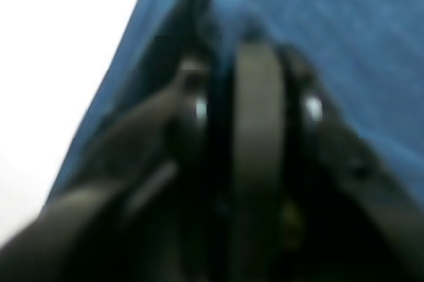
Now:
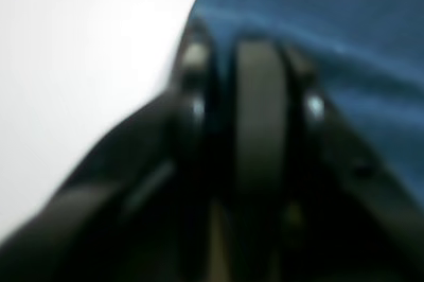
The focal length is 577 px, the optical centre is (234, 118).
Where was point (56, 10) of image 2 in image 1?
out of view
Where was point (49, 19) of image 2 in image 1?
out of view
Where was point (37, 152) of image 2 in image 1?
out of view
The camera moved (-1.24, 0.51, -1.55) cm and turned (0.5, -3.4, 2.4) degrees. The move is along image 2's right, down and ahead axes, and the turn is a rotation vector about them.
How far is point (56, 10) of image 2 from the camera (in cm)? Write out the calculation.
In image 1: out of view, so can't triangulate
Estimated depth ~ 20.8 cm
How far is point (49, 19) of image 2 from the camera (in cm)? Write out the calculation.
In image 1: out of view, so can't triangulate
Estimated depth ~ 20.6 cm
